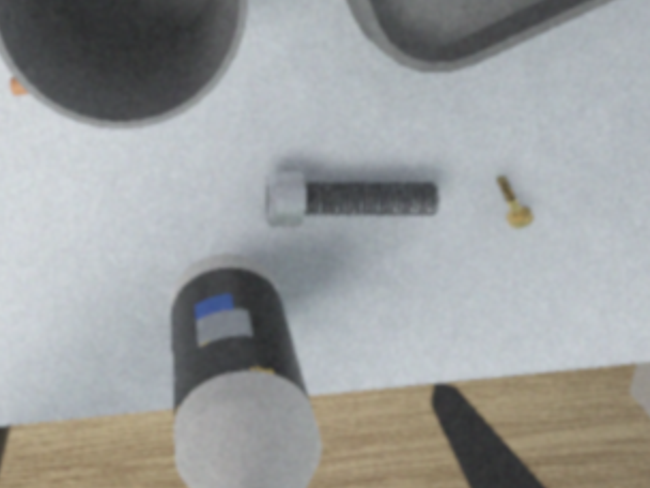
**Question:** Say the depth of the bottle at (242, 412). Answer in a sentence.
**Answer:** I'd say 0.308 m.

**Question:** Say the depth of the bolt at (343, 197). Answer in a sentence.
**Answer:** I'd say 0.388 m.

**Question:** Say the depth of the spot at (24, 142). Answer in a sentence.
**Answer:** I'd say 0.351 m.

**Question:** Say the depth of the spot at (116, 52). Answer in a sentence.
**Answer:** I'd say 0.326 m.

**Question:** Say the depth of the spot at (542, 454). Answer in a sentence.
**Answer:** I'd say 1.717 m.

**Question:** Say the depth of the spot at (467, 88). Answer in a sentence.
**Answer:** I'd say 0.395 m.

**Question:** Tell which is farther away: the spot at (385, 334) or the spot at (26, 270). Answer in a sentence.
**Answer:** The spot at (385, 334) is the farther one.

